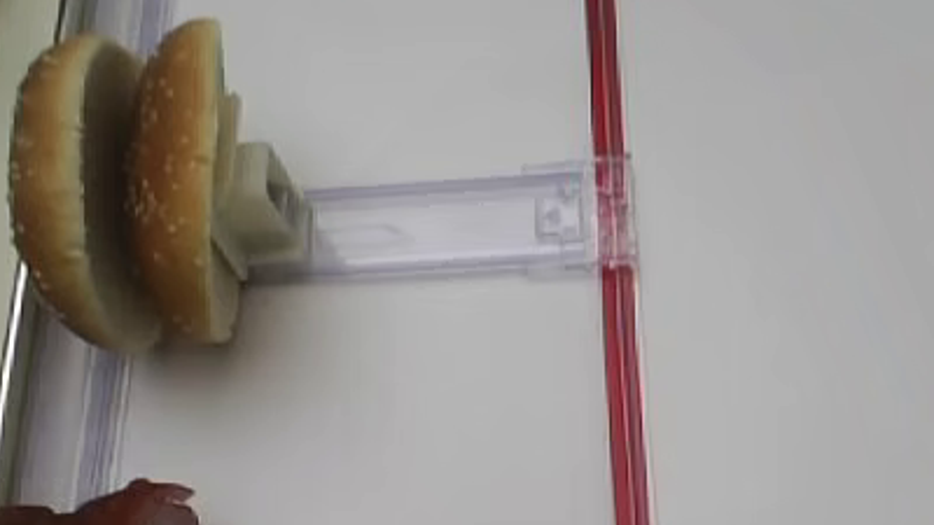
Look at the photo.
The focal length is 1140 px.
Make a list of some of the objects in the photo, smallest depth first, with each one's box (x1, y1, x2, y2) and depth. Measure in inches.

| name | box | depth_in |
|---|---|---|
| sesame burger bun | [9, 35, 161, 352] | 11.5 |
| sesame burger bun | [126, 19, 241, 343] | 11.7 |
| clear plastic rail | [248, 161, 635, 282] | 14.6 |

